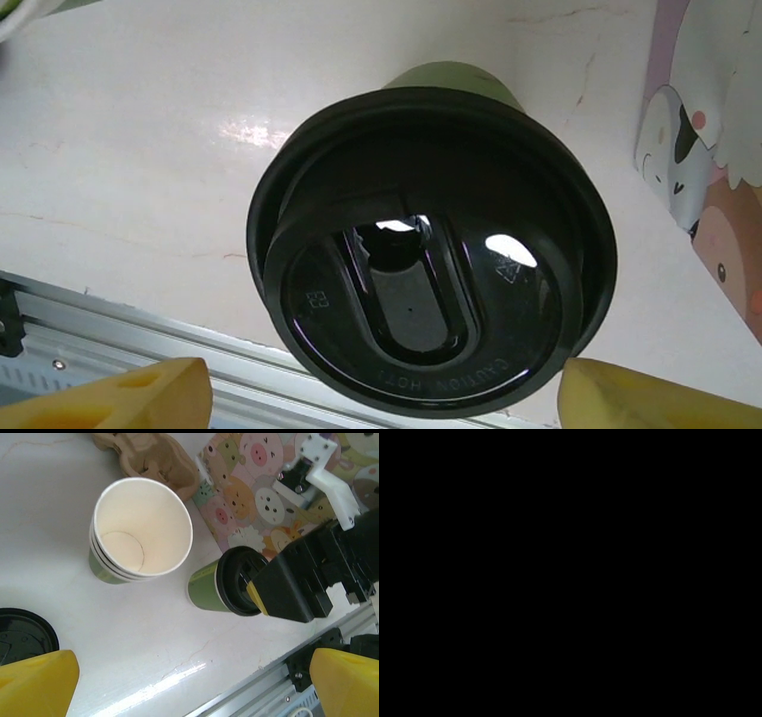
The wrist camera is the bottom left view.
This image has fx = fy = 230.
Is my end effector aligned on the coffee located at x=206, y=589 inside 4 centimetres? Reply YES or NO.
NO
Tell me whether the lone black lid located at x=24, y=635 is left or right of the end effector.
Left
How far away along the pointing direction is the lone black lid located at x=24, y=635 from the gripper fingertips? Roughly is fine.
Around 11 centimetres
